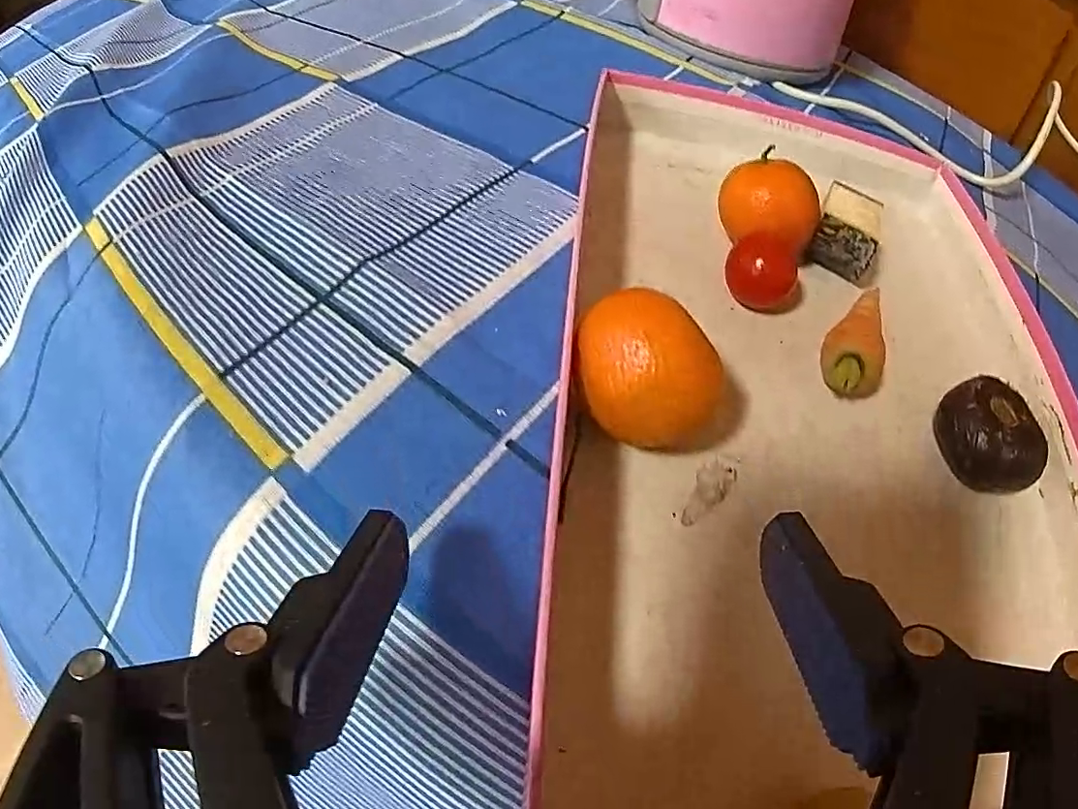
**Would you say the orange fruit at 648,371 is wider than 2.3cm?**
yes

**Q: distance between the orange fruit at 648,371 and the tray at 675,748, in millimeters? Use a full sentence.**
The distance of the orange fruit at 648,371 from the tray at 675,748 is about 89mm.

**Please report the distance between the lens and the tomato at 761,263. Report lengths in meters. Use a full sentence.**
The z-distance from the camera to the tomato at 761,263 is 0.189m.

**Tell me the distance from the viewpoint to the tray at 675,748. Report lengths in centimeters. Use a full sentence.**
In camera coordinates, the tray at 675,748 has a depth of 11.3cm.

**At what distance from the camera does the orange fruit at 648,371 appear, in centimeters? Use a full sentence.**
In this image, the depth of the orange fruit at 648,371 is roughly 13.8cm.

